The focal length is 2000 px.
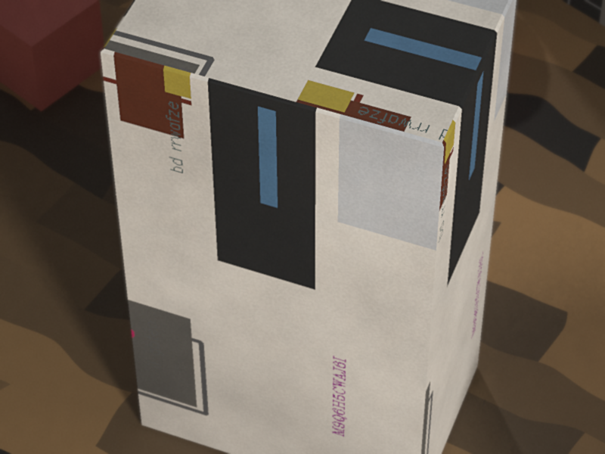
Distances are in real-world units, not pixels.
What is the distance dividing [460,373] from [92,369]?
12.6 cm

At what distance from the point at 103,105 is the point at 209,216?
203mm

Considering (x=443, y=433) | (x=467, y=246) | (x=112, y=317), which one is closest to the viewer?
(x=467, y=246)

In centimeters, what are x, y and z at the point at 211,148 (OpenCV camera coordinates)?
(-2.5, -2.1, 54.0)

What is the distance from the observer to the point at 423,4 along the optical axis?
0.538 meters

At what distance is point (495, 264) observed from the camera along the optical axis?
2.307 ft

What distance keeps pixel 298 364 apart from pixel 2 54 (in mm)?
213

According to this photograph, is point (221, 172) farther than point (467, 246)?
No

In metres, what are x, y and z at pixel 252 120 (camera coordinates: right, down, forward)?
(-0.013, -0.028, 0.525)

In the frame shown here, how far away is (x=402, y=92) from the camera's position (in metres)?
0.517

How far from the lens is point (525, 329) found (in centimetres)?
68.4

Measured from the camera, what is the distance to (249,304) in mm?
586

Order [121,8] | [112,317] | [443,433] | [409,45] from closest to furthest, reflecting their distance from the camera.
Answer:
[409,45]
[443,433]
[112,317]
[121,8]

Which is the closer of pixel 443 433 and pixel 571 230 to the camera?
pixel 443 433

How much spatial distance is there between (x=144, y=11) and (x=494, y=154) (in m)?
0.115

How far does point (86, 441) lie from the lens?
2.148ft

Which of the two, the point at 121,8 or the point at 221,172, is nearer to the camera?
the point at 221,172

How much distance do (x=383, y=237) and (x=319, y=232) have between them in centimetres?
1.9

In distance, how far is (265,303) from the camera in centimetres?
58.3

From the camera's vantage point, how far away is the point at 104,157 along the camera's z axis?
29.01 inches

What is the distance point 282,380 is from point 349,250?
0.241 feet

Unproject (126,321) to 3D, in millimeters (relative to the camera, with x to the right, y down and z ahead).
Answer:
(-60, 33, 687)

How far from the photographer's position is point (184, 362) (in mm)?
621
